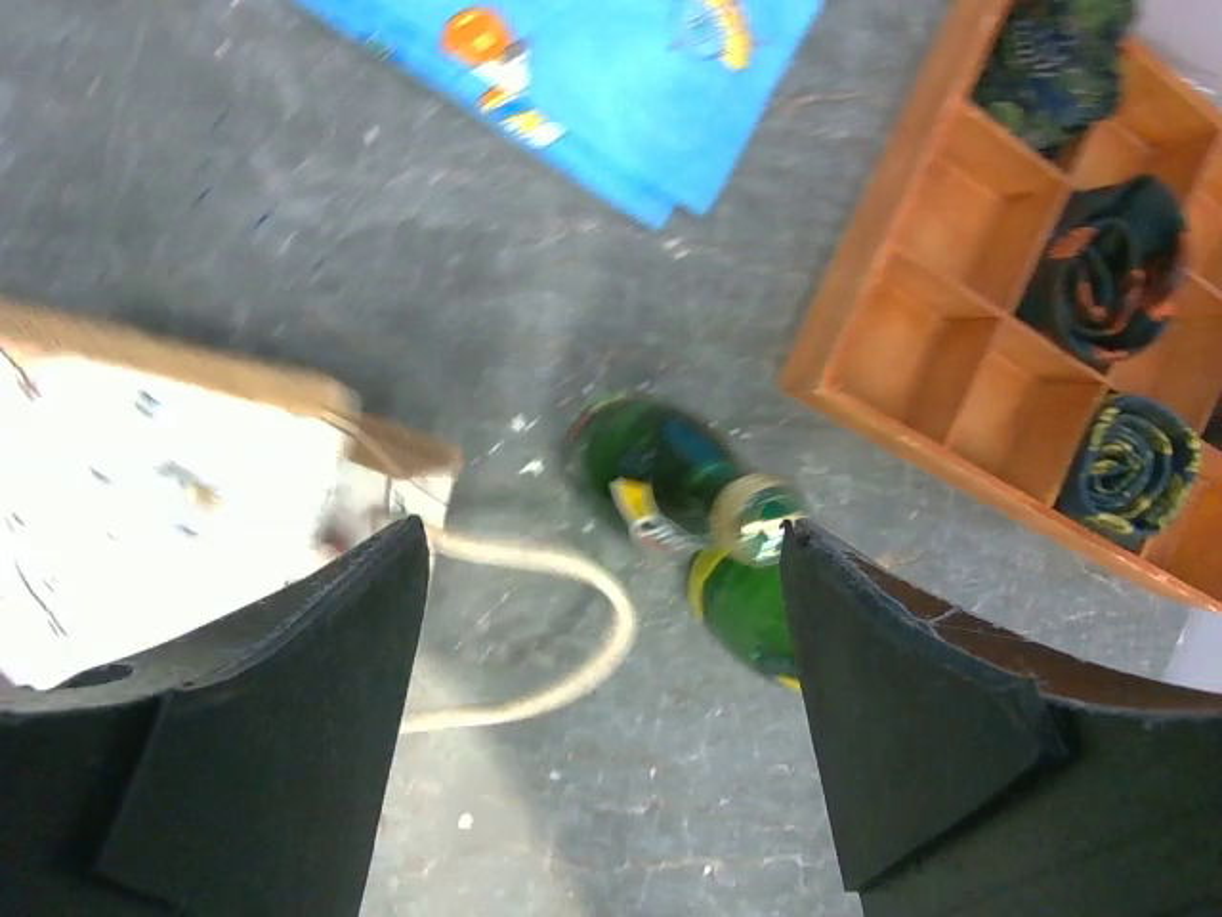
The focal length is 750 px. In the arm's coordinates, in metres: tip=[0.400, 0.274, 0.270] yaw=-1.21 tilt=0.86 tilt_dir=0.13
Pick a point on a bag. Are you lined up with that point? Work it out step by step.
Bag: at (174, 497)
Where the gripper would land if it went straight down: (478, 462)
Gap right in the image ~ -0.103 m
Gap up in the image ~ 0.001 m
Image right, in the arm's axes = (cos(yaw), sin(yaw)) = (cos(-1.21), sin(-1.21)) = (0.353, -0.936)
Image up, in the arm's axes = (-sin(yaw), cos(yaw)) = (0.936, 0.353)
Move = gap right * image right + gap up * image up = -0.103 * (0.353, -0.936) + 0.001 * (0.936, 0.353) = (-0.035, 0.097) m
New position = tip + move = (0.400, 0.274) + (-0.035, 0.097) = (0.365, 0.371) m
Distance to move = sqrt((-0.035)**2 + 0.097**2) = 0.103 m
Lined up (within 0.02 m)? 0.103 >= 0.02, so no
